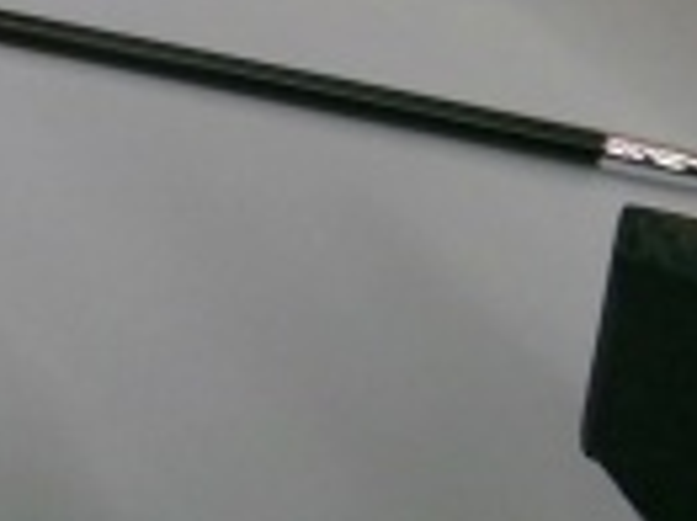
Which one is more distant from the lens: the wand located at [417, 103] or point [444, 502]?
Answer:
Looks like the wand located at [417, 103].
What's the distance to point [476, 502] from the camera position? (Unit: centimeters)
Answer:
Looks like 17.1 centimeters.
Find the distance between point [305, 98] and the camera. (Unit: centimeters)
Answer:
Depth: 20.5 centimeters.
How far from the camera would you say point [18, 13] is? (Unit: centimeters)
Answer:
Looks like 20.3 centimeters.
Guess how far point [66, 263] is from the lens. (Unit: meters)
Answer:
I'd say 0.181 meters.
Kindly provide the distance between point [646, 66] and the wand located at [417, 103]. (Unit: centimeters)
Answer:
They're about 4.3 centimeters apart.
